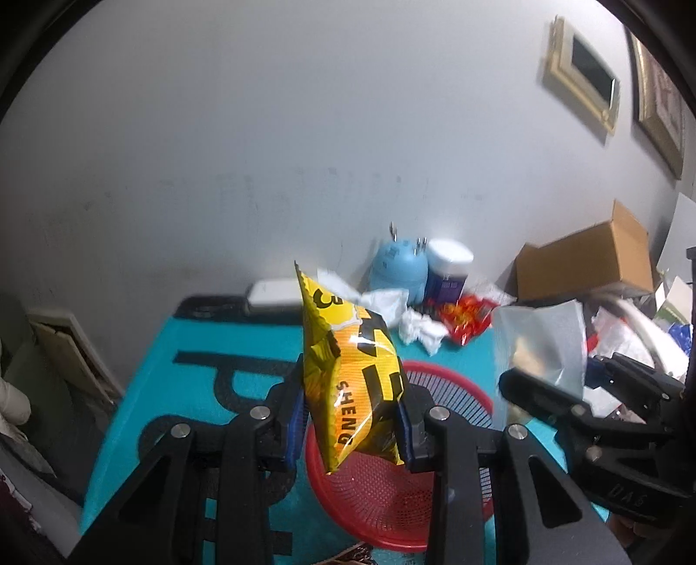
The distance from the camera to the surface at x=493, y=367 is 0.315 metres.
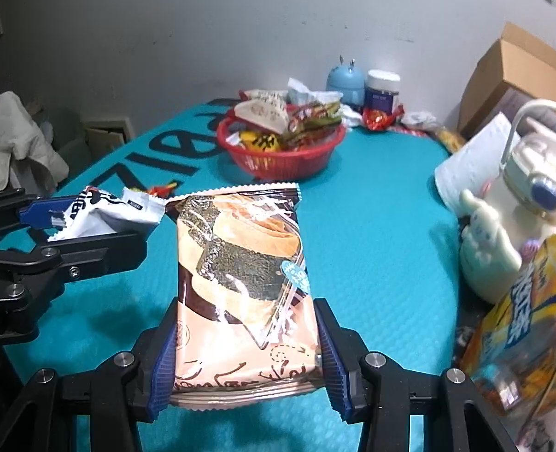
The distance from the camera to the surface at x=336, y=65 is 0.548 metres.
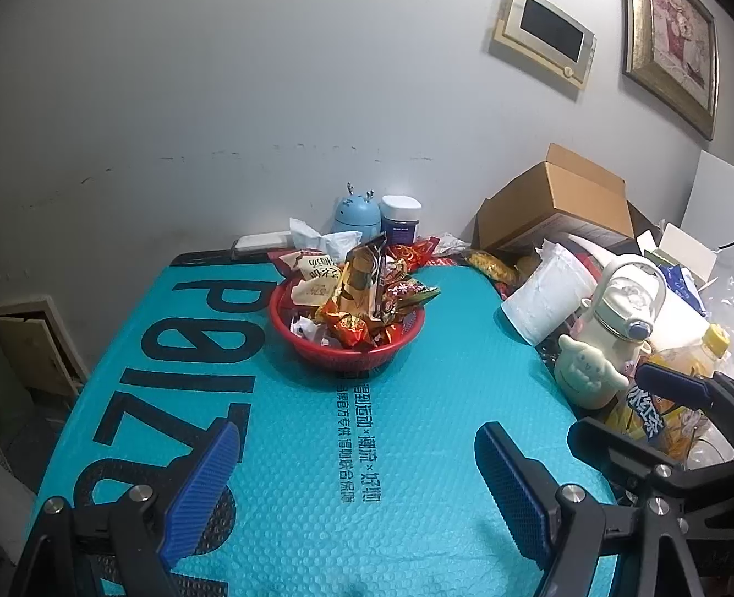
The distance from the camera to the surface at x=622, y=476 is 0.083 metres.
